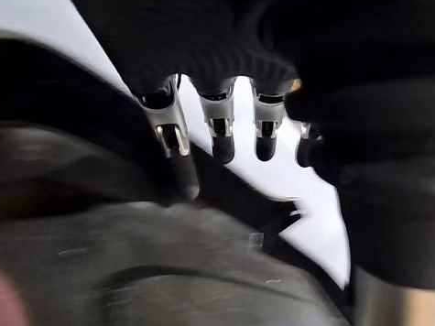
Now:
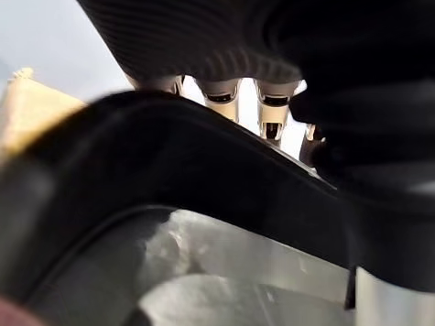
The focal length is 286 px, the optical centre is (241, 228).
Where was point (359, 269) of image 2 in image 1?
on the gripper
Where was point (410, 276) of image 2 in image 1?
on the gripper
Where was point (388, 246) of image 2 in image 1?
on the gripper
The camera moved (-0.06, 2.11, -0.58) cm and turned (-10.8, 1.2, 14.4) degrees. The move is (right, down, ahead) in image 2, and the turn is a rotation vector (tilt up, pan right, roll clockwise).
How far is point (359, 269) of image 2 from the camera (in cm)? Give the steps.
Match in image 1: it moves with the camera, so can't triangulate
Depth by eye ≈ 7.3 cm
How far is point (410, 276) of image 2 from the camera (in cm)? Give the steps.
Match in image 1: it moves with the camera, so can't triangulate
Depth by eye ≈ 6.2 cm
